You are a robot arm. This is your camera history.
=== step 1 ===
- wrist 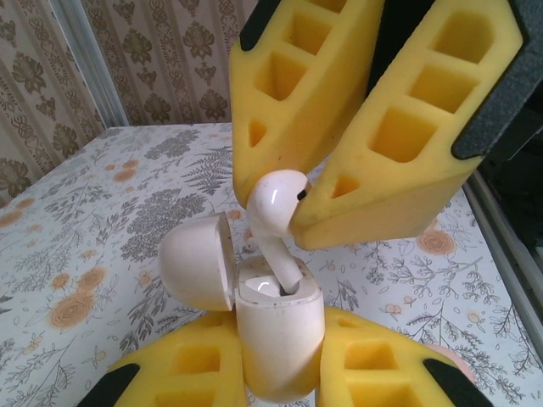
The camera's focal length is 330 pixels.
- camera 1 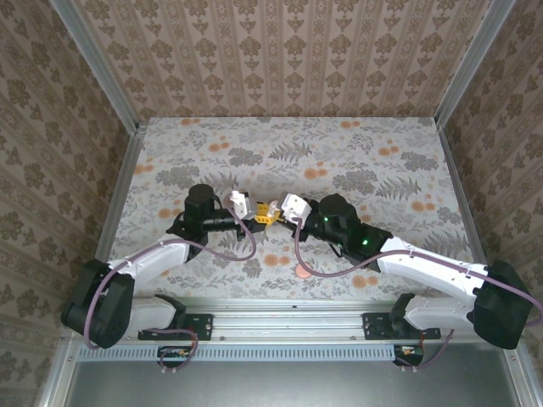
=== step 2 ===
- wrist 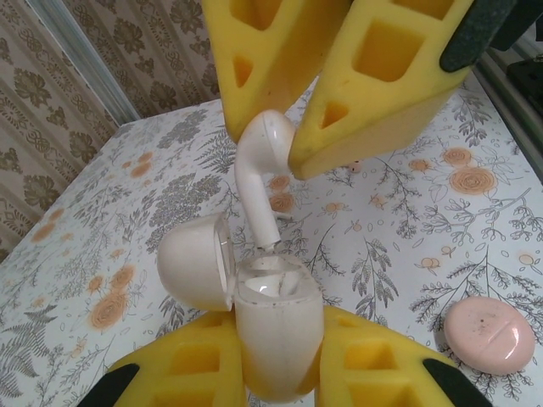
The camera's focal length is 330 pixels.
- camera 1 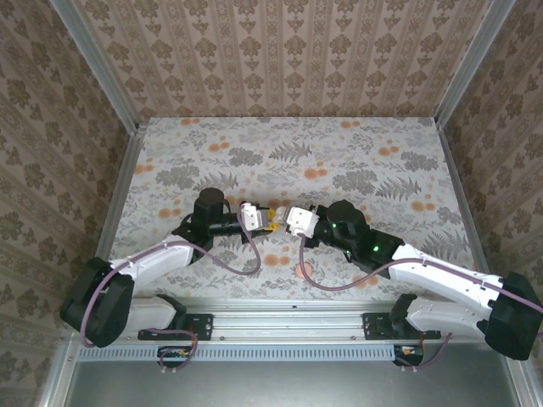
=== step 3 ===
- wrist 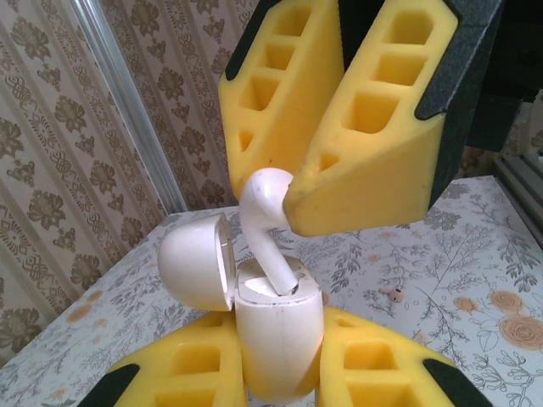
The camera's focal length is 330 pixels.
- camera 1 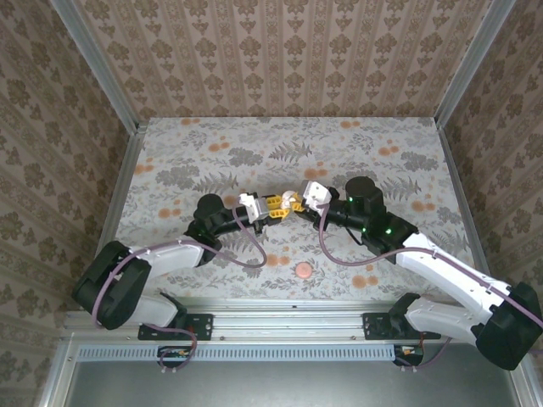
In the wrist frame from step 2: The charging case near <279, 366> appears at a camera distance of 7 cm.
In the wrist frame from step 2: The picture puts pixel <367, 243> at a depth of 31 cm.
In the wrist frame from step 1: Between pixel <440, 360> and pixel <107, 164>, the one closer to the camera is pixel <440, 360>.
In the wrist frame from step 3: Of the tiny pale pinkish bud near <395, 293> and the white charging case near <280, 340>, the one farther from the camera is the tiny pale pinkish bud.
